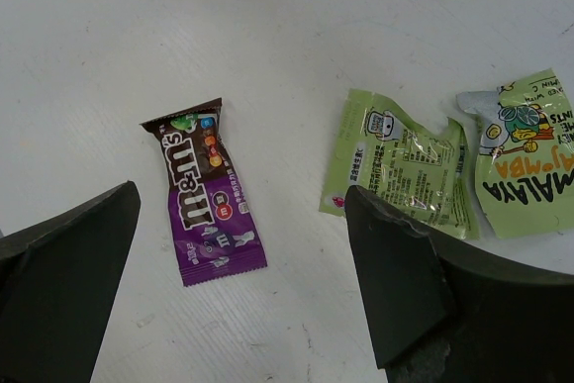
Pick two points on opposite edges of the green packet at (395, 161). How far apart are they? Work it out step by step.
Actual size ~ 8.9 cm
Opposite edges: (335, 150), (466, 174)
Size in pixels = sqrt((466 - 335)**2 + (174 - 150)**2) = 133 px
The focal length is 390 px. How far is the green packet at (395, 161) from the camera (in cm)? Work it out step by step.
Depth = focal length * actual size / size in pixels = 390 * 8.9 / 133 = 26.1 cm
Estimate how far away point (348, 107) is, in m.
0.27
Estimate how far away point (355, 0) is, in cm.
31.4
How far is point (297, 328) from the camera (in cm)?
26.1
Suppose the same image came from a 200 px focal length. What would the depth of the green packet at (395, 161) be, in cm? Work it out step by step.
Depth = focal length * actual size / size in pixels = 200 * 8.9 / 133 = 13.4 cm
